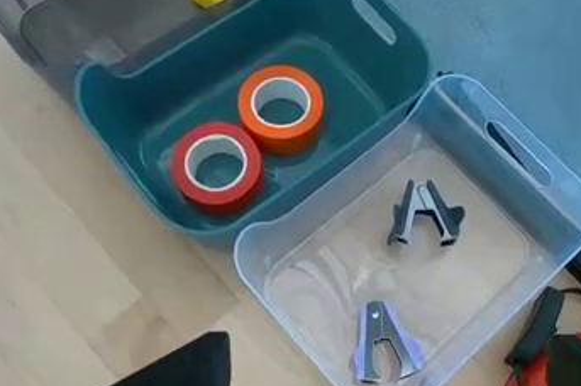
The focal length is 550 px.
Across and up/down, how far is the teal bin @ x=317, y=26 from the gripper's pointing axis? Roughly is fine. 3 cm left, then 8 cm up
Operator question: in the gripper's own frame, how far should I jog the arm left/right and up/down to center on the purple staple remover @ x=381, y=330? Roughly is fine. 2 cm right, then 12 cm down
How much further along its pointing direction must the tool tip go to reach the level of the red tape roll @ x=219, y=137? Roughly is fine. approx. 29 cm
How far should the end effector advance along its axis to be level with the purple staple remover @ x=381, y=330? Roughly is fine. approx. 24 cm
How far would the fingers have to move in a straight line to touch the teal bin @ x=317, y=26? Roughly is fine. approx. 38 cm
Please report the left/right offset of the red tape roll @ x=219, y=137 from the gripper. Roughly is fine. 10 cm left
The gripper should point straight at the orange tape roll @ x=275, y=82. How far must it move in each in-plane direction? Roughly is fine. 6 cm left, then 4 cm up
